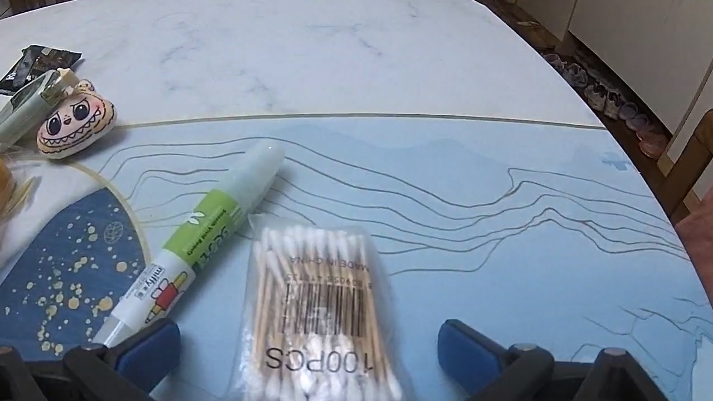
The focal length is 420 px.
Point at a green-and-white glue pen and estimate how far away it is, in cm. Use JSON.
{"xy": [205, 236], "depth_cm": 16.5}
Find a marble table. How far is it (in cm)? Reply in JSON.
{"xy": [294, 41], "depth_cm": 31.5}
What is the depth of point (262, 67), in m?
0.286
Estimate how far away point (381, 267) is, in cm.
18.0
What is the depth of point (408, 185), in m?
0.213
